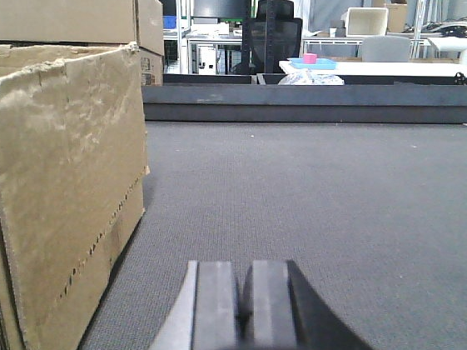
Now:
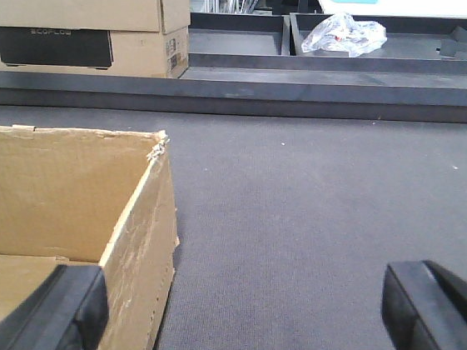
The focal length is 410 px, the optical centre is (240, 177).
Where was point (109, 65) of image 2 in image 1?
hidden
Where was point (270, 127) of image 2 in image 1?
[239, 126]
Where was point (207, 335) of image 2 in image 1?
[178, 245]
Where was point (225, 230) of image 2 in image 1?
[196, 186]
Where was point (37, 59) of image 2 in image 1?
hidden
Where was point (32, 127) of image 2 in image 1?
[8, 48]
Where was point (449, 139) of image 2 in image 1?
[406, 130]
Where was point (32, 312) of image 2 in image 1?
on the gripper
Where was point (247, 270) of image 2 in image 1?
[218, 209]
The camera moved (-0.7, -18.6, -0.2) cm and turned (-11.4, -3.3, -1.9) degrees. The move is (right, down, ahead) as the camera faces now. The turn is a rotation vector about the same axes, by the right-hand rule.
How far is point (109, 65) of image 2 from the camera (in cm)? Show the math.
Match in image 1: hidden, so can't triangulate
Estimated depth: about 90.6 cm
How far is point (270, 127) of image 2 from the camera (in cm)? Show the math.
Match in image 1: (239, 126)
Lens distortion: small
Corrected for the turn = (239, 126) rotated by (11.4, 3.3, 1.9) degrees = (266, 40)
Disparity in y = 40 - 127 = -87 px
Pixels from centre = 40 - 177 = -137 px
Depth = (focal length * move down - pixels from centre * move ahead) / disparity = (410 * (-18.6) - (-137) * (-0.2)) / (-87) = (-7626 - 27.4) / (-87) = -7653.4 / (-87) = 88.0 cm
